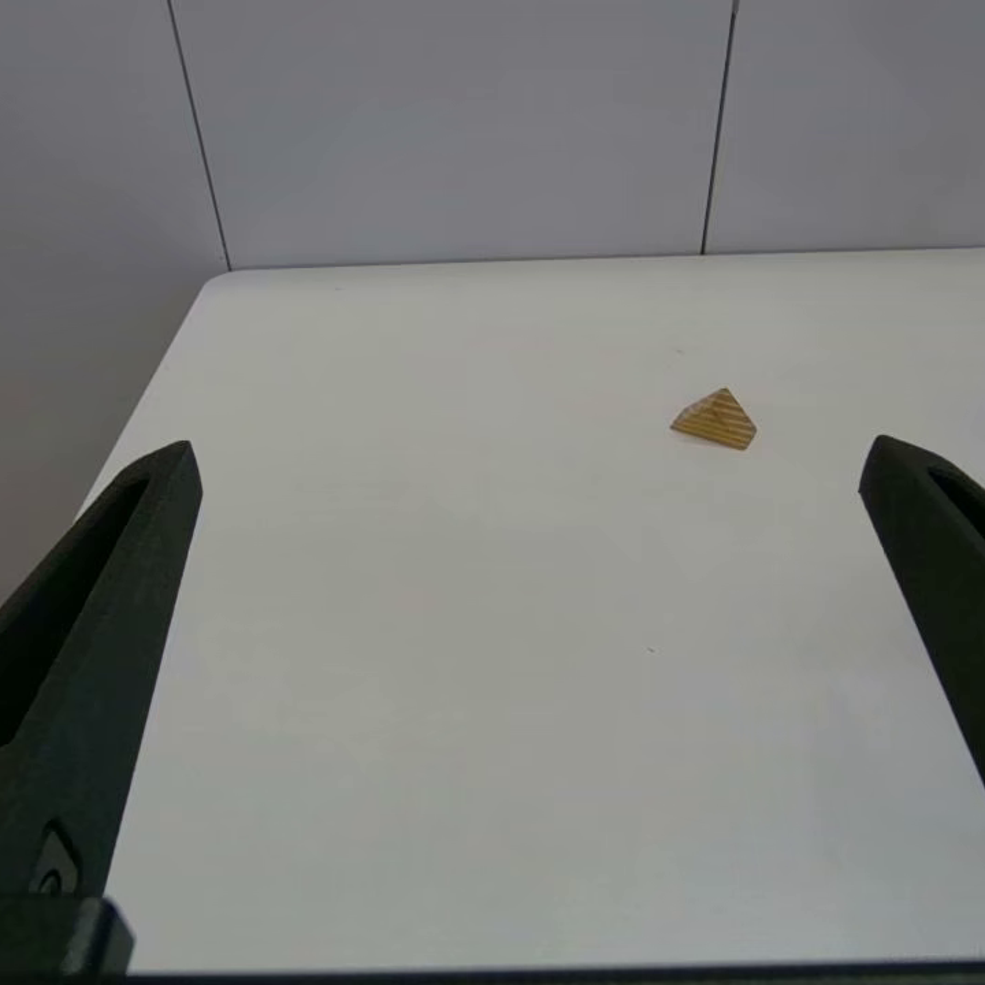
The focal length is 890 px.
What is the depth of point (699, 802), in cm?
35.4
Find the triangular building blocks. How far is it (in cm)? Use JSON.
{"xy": [716, 419], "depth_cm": 54.8}
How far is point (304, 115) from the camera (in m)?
0.651
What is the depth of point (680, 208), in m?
0.702
